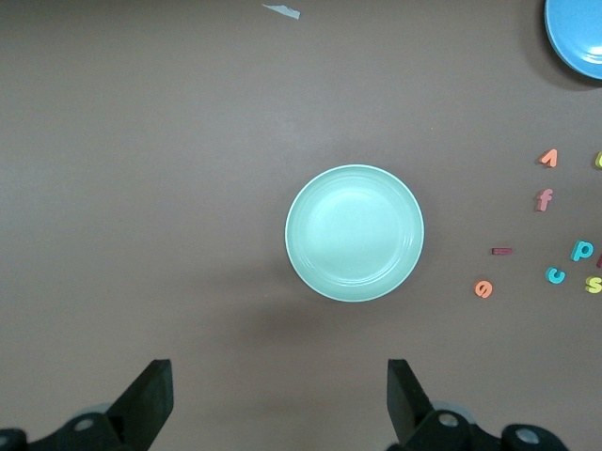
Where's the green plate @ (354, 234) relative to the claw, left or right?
Right
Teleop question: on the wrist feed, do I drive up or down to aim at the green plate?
Up
